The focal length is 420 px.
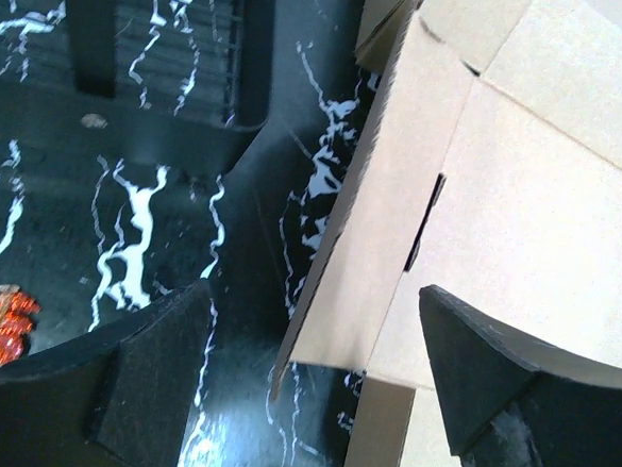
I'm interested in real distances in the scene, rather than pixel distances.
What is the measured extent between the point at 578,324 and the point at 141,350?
0.952 feet

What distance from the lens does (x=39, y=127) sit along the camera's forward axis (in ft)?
0.495

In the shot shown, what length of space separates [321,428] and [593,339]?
0.206 meters

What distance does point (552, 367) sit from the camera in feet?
0.242

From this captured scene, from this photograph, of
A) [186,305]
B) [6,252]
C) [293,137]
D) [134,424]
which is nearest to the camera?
[134,424]

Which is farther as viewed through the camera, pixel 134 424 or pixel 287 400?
pixel 287 400

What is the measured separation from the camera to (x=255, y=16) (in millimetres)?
220

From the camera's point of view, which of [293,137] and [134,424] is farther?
[293,137]

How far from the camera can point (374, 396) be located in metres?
0.211

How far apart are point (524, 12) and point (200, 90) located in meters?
0.186

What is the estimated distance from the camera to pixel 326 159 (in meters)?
0.248

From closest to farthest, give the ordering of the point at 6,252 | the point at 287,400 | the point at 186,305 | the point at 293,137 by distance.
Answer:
the point at 186,305, the point at 6,252, the point at 287,400, the point at 293,137

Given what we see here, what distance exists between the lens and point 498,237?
0.252 meters

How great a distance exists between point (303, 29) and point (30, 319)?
0.706 ft

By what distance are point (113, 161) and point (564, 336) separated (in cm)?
29.5

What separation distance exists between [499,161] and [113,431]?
24.1 cm

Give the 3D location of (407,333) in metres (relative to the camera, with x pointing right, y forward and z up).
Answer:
(0.056, 0.236, -0.057)

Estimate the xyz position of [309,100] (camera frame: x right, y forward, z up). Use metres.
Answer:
(-0.001, 0.250, 0.080)

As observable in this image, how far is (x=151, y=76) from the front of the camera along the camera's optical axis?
0.218 metres

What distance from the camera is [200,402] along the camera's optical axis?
199mm

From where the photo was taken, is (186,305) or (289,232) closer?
(186,305)

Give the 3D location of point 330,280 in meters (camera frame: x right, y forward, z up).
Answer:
(0.009, 0.199, -0.022)

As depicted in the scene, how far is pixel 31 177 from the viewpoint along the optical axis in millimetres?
190
